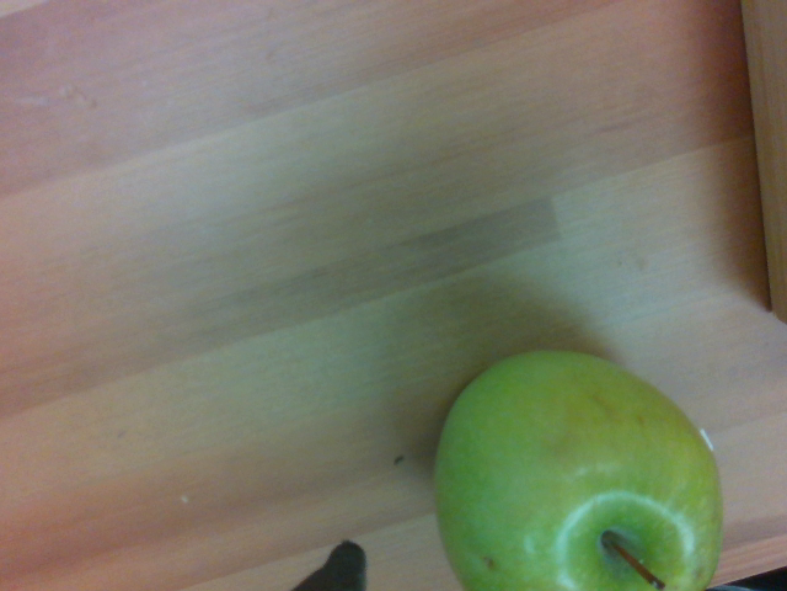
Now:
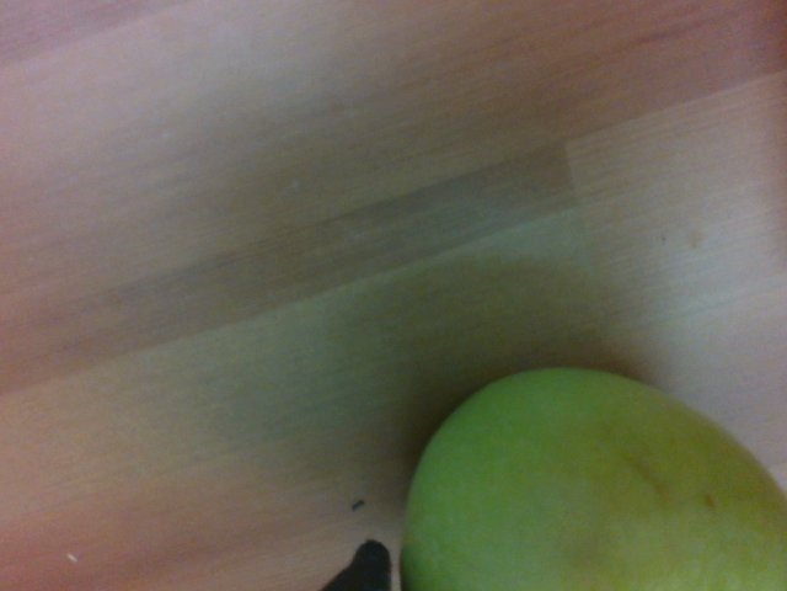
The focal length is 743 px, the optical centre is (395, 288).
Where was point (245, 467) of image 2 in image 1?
[321, 426]
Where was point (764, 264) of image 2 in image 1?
[690, 282]
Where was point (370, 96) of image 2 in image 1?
[423, 163]
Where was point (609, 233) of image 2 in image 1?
[582, 258]
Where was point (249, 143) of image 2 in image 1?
[340, 193]
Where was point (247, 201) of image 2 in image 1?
[336, 232]
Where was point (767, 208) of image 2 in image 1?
[690, 243]
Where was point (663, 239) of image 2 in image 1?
[619, 263]
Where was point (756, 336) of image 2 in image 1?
[687, 335]
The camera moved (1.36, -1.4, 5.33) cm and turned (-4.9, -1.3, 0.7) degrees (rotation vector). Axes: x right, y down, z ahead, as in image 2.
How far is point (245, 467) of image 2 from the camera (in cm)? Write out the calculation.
In image 1: (321, 426)
Lens distortion: small
Without the rotation = (321, 426) rotated by (4.9, 1.3, -0.7) degrees = (340, 362)
Shift in y = 362 − 467 = -105 px
Pixels from centre = 362 − 288 = 74 px
Depth = (focal length × move down − pixels from centre × move ahead) ÷ shift = (743 × (-1.4) − 74 × 5.33) ÷ (-105) = (-1040.2 − 394.42) ÷ (-105) = -1434.62 ÷ (-105) = 13.7 cm
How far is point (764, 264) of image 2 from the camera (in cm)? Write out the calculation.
In image 1: (690, 282)
Lens distortion: small
Without the rotation = (690, 282) rotated by (4.9, 1.3, -0.7) degrees = (711, 214)
Shift in x = 711 − 764 = -53 px
Pixels from centre = 711 − 395 = 316 px
Depth = (focal length × move right − pixels from centre × move ahead) ÷ shift = (743 × 1.36 − 316 × 5.33) ÷ (-53) = (1010.48 − 1684.28) ÷ (-53) = -673.8 ÷ (-53) = 12.7 cm
